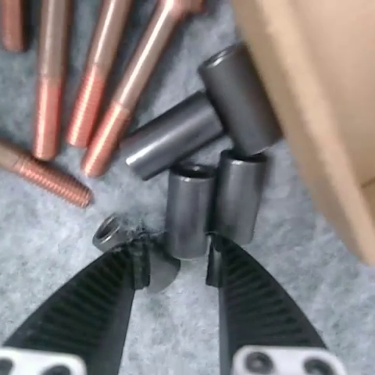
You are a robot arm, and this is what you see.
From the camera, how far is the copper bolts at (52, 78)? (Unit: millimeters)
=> Its depth is about 115 millimeters.
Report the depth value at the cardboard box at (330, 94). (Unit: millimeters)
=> Estimated at 131 millimeters.
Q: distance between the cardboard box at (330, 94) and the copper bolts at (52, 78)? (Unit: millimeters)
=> They're about 98 millimeters apart.
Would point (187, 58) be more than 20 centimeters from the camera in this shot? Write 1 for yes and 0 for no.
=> 0
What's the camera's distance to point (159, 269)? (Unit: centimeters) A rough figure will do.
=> Its depth is about 14 centimeters.
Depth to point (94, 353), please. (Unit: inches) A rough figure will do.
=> That's 3 inches.
